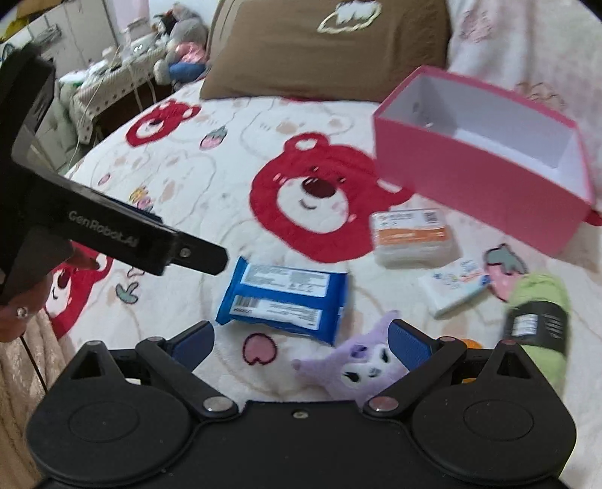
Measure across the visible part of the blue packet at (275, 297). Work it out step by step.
Real size ≈ 12.3 cm
Opposite edges: (227, 288), (343, 310)
Size in the image = sqrt((343 - 227)^2 + (310 - 288)^2) = 118 px
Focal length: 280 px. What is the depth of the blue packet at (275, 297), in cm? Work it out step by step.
Distance = focal length * real size / size in the image = 280 * 12.3 / 118 = 29.2 cm
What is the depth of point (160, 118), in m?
0.65
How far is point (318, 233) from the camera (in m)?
0.34
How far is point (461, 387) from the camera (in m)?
0.06
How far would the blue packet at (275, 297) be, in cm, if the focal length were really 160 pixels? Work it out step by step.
Distance = focal length * real size / size in the image = 160 * 12.3 / 118 = 16.7 cm
